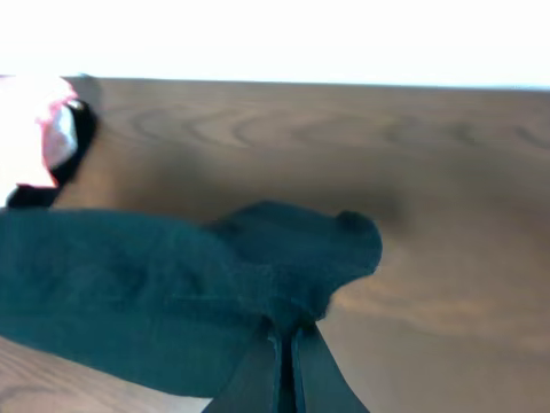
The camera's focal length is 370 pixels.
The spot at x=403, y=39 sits 49.2 cm from the camera.
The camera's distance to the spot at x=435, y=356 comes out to 40.5 cm.
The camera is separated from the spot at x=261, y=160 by 57.4 cm.
